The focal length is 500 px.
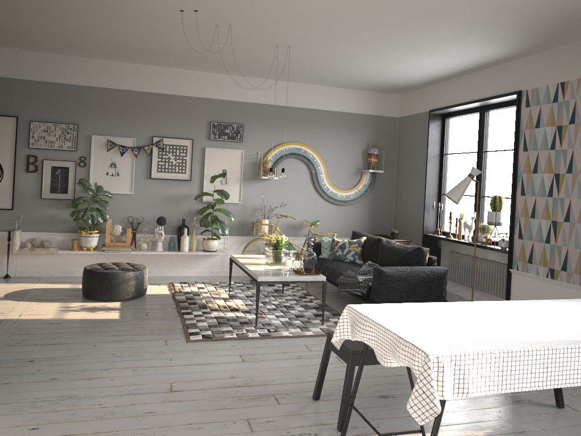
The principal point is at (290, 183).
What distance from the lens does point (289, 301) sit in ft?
19.8

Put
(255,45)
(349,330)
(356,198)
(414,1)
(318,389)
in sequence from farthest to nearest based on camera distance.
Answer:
(356,198) → (255,45) → (414,1) → (318,389) → (349,330)

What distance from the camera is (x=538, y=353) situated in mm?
2157

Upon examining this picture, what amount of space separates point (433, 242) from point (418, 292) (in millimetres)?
2226

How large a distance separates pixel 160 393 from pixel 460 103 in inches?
206

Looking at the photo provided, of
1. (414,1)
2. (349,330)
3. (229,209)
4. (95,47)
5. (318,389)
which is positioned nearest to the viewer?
(349,330)

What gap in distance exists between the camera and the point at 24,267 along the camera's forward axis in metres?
6.71

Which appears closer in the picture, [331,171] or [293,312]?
[293,312]

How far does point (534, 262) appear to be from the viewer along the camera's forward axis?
539cm

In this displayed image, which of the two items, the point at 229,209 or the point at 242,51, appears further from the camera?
the point at 229,209

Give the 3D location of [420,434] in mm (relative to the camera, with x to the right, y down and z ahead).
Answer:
(768, 1475, 2960)

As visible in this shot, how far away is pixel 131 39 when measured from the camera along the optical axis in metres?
5.81

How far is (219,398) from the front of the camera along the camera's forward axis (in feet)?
10.8

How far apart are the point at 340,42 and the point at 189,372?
3.66 m

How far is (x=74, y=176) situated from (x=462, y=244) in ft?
17.3

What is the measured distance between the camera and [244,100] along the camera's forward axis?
7.56 metres

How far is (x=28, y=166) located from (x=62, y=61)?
1.49 meters

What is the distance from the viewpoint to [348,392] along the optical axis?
2961 millimetres

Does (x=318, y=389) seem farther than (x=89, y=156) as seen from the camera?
No

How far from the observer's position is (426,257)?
5.72 metres

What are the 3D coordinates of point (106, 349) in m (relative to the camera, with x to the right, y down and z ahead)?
(-1.50, 1.35, 4.08)

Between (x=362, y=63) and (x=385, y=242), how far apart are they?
2295 mm

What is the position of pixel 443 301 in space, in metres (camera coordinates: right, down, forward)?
(1.68, 1.29, 5.51)
